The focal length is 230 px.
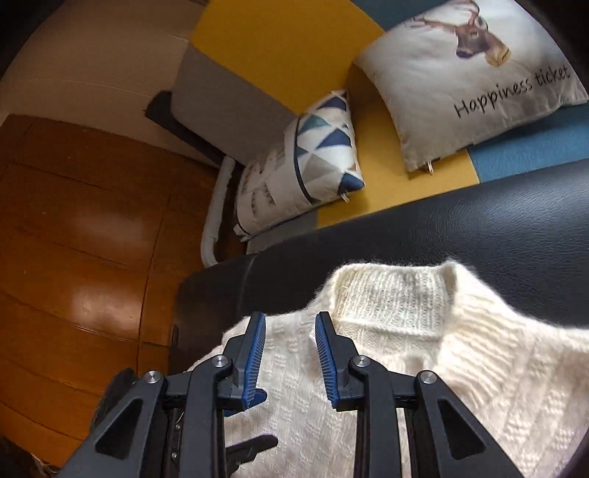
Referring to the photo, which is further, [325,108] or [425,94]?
[325,108]

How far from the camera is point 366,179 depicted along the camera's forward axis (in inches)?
17.48

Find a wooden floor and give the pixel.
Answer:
[74, 239]

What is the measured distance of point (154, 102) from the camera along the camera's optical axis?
711 mm

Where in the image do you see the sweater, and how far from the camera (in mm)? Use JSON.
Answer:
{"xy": [423, 364], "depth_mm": 99}

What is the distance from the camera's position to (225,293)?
426mm

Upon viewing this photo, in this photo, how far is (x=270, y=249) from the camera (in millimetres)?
320

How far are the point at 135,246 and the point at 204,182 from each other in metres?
0.582

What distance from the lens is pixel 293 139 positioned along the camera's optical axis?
0.519 m

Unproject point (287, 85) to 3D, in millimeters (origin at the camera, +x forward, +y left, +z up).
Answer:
(509, 9, 487)

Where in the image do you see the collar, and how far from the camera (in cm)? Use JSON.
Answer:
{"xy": [398, 298], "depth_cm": 13.1}

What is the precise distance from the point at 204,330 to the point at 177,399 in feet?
1.560

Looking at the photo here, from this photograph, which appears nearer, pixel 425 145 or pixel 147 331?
pixel 425 145

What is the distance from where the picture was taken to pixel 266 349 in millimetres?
225

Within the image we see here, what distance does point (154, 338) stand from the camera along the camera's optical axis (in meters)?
1.009

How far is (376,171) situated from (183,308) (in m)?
0.778

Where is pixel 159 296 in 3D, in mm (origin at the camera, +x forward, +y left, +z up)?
(1068, 708, -214)

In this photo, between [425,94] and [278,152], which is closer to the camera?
[425,94]

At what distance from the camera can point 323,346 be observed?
0.092 meters

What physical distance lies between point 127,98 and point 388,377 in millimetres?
1427
